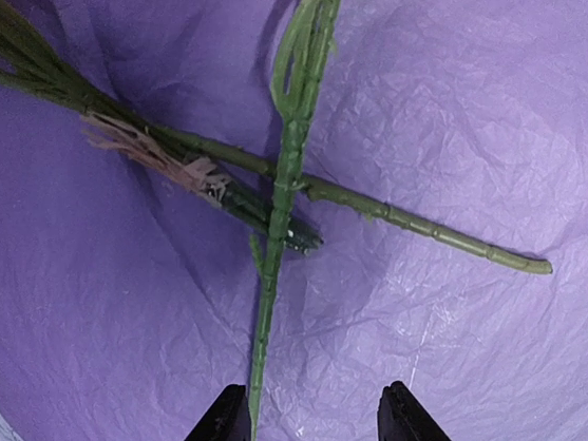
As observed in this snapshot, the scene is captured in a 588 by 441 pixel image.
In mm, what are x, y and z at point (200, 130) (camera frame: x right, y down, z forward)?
(-29, -28, 106)

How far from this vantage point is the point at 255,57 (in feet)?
0.315

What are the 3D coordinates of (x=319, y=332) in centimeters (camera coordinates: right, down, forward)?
(0.9, 4.1, 12.8)

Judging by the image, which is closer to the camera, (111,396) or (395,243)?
(395,243)

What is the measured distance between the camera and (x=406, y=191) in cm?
10.6

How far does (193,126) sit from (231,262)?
47 millimetres

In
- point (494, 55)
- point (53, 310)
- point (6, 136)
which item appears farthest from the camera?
point (53, 310)

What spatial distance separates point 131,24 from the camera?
0.313ft

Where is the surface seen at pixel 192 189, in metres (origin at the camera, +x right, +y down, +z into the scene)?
(-0.030, -0.009, 0.102)

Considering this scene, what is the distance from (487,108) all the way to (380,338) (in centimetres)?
8.8

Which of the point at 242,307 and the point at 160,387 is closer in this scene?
the point at 242,307

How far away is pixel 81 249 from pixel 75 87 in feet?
0.216

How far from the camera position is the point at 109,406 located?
16.5 centimetres

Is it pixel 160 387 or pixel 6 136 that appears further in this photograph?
pixel 160 387

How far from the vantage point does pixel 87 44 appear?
9.9cm

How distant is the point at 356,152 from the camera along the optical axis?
10.4 cm

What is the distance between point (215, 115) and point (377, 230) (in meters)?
0.061

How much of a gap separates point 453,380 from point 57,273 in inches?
6.97

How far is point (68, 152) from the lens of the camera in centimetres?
11.4

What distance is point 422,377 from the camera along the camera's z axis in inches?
5.16

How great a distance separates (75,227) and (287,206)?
0.088m

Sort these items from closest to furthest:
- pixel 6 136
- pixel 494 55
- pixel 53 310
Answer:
pixel 494 55 < pixel 6 136 < pixel 53 310

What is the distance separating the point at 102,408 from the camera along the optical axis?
0.547 ft
